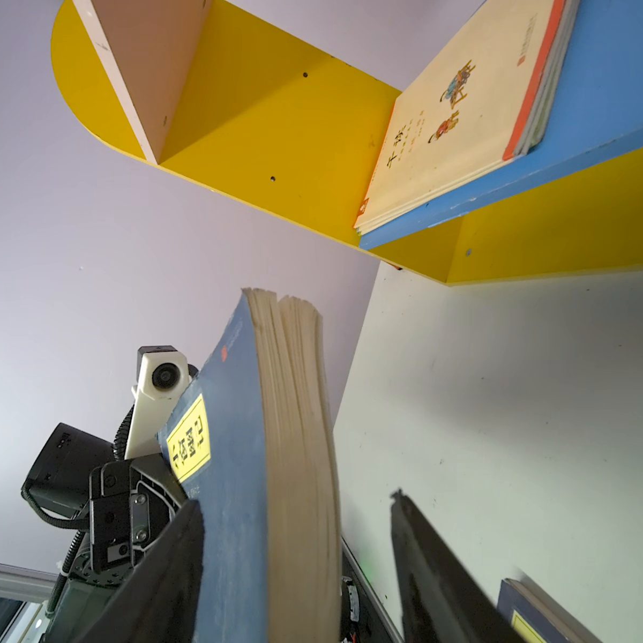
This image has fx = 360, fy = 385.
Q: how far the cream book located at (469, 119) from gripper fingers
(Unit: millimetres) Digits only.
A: 281
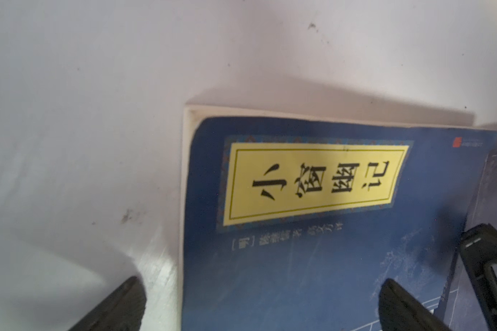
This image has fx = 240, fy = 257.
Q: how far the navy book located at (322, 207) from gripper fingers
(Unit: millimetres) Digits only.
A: 41
